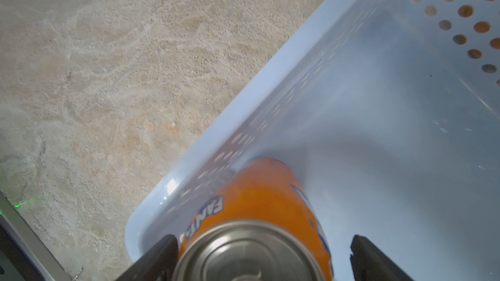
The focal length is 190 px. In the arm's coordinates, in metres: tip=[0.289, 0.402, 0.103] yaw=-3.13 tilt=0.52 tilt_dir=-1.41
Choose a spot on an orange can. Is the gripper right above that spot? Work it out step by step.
Orange can: pixel (254, 242)
Going straight down, the gripper lands at: (265, 244)
Gap right in the image ≈ -0.001 m
Gap up in the image ≈ 0.016 m
Image right, in the arm's axes = (cos(yaw), sin(yaw)) = (cos(-3.13), sin(-3.13)) = (-1.000, -0.012)
Image up, in the arm's axes = (-sin(yaw), cos(yaw)) = (0.012, -1.000)
Move = gap right × image right + gap up × image up = -0.001 × (-1.000, -0.012) + 0.016 × (0.012, -1.000) = (0.001, -0.016) m
Target = tip + move = (0.289, 0.402) + (0.001, -0.016) = (0.290, 0.386) m
Length of the move = √(0.001² + (-0.016)²) = 0.016 m
Lined up (within 0.02 m)? 0.016 < 0.02, so yes
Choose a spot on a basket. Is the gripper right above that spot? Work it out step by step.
Basket: pixel (395, 102)
Going straight down, the gripper lands at: (265, 244)
Gap right in the image ≈ 0.108 m
Gap up in the image ≈ 0.082 m
Image right, in the arm's axes = (cos(yaw), sin(yaw)) = (cos(-3.13), sin(-3.13)) = (-1.000, -0.012)
Image up, in the arm's axes = (-sin(yaw), cos(yaw)) = (0.012, -1.000)
Move = gap right × image right + gap up × image up = 0.108 × (-1.000, -0.012) + 0.082 × (0.012, -1.000) = (-0.107, -0.083) m
Target = tip + move = (0.289, 0.402) + (-0.107, -0.083) = (0.182, 0.319) m
Length of the move = √((-0.107)² + (-0.083)²) = 0.135 m
Lined up (within 0.02 m)? 0.135 ≥ 0.02, so no
